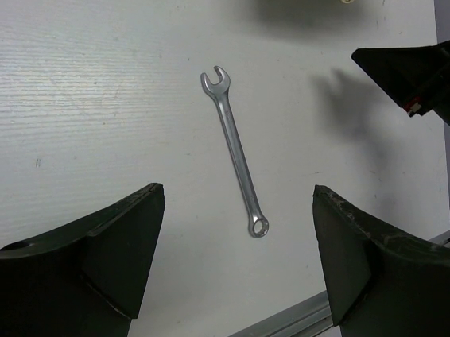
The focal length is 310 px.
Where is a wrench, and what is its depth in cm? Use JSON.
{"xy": [218, 91], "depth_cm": 32.2}
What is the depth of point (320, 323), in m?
0.397
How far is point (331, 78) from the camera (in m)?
0.421
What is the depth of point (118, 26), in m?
0.273
